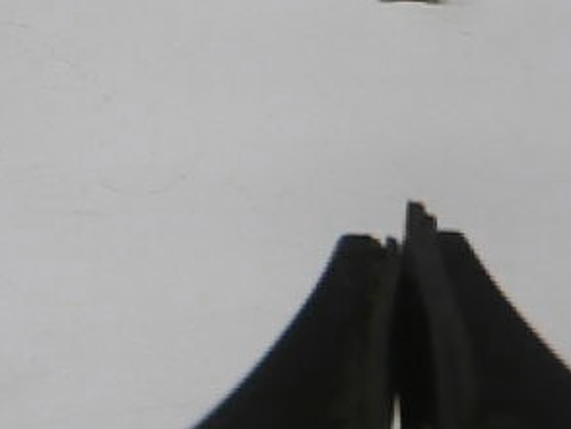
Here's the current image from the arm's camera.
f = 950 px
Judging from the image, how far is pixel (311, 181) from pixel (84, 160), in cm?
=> Roughly 10 centimetres.
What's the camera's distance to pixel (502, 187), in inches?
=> Roughly 16 inches.
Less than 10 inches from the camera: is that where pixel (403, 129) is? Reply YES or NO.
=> NO.
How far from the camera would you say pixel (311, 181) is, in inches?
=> Roughly 16 inches.
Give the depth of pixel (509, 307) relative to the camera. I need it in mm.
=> Roughly 103 millimetres.
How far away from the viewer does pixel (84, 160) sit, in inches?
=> Roughly 17 inches.
